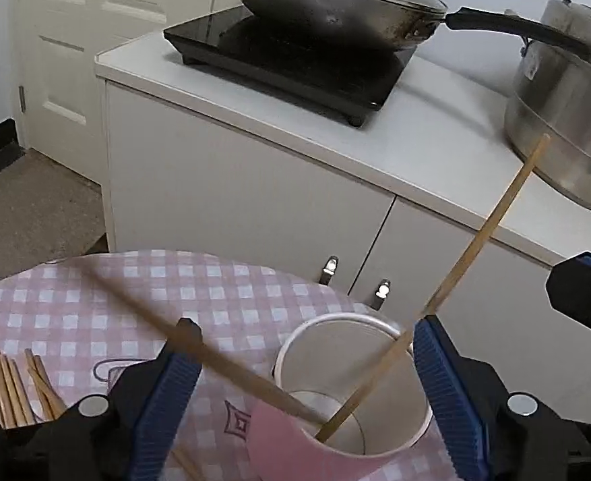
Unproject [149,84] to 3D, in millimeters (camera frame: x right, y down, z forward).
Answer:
(-169, -177, 435)

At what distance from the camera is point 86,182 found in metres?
1.38

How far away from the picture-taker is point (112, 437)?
0.07 metres

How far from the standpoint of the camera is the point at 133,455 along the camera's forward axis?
0.07 m

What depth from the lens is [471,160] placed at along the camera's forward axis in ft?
1.54

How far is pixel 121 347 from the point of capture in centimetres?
28.0

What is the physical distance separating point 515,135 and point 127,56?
538 millimetres

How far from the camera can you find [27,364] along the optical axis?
0.24 m

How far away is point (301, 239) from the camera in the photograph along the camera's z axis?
49.0cm

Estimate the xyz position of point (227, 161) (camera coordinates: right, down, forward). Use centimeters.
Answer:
(-7.7, -8.9, 46.2)

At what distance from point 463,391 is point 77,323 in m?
0.28

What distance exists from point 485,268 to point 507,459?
39.0 centimetres

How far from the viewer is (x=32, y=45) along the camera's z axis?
1112mm

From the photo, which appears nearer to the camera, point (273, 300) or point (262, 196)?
point (273, 300)

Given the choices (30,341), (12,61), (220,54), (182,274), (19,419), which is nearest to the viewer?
(19,419)

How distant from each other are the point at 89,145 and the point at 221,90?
41.81 inches

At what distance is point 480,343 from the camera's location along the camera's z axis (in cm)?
48.3

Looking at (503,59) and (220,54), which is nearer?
(220,54)

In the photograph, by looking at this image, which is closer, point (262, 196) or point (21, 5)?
point (262, 196)

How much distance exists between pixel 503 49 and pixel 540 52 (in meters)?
0.29

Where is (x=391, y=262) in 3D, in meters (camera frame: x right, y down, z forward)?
(0.108, 0.025, 0.464)

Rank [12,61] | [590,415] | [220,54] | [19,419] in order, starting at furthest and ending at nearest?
1. [12,61]
2. [590,415]
3. [220,54]
4. [19,419]
